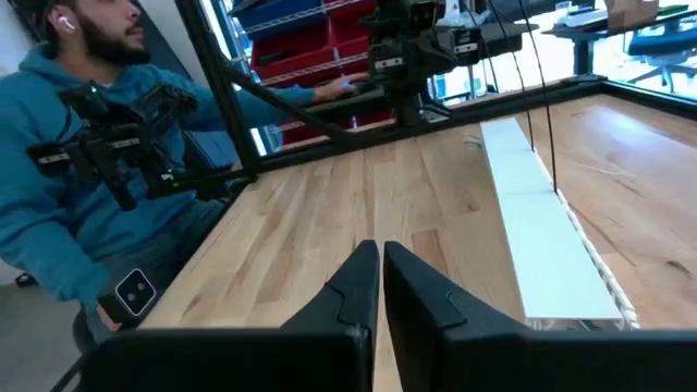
Input: At what distance from the camera does pixel (270, 289) appear?
Output: 38.2 cm.
Input: Say which is nearer to the lens: pixel (462, 27) or pixel (412, 209).
Output: Pixel (412, 209).
Input: Distance of pixel (657, 334) from the lens?
Output: 3.6 cm.
Input: What's the as-the-crow-flies distance from pixel (496, 132) to pixel (412, 209)?
Output: 17.1 cm.
Input: Tell me the distance from the camera to pixel (585, 129).
Output: 53.0 cm.
Input: depth of pixel (496, 132)
Output: 49.7 cm.
